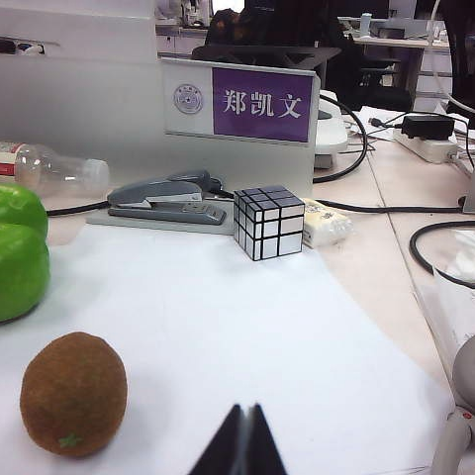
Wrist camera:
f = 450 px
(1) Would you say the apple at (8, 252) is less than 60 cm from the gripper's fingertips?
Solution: Yes.
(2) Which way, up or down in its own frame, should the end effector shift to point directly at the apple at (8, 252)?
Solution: Down.
